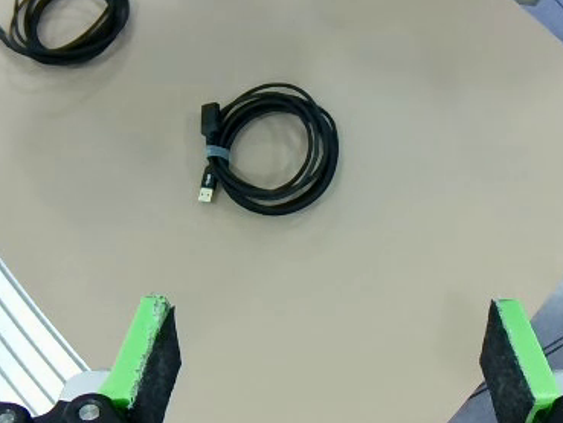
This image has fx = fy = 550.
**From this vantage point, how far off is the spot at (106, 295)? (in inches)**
Approximately 19.5 inches.

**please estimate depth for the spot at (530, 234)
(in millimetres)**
Approximately 517 millimetres.

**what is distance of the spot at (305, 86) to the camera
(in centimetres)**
Approximately 54.6 centimetres.

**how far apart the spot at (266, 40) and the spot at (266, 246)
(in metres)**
Approximately 0.215 metres.

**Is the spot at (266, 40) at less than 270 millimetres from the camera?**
No.

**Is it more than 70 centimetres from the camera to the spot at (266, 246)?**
No.

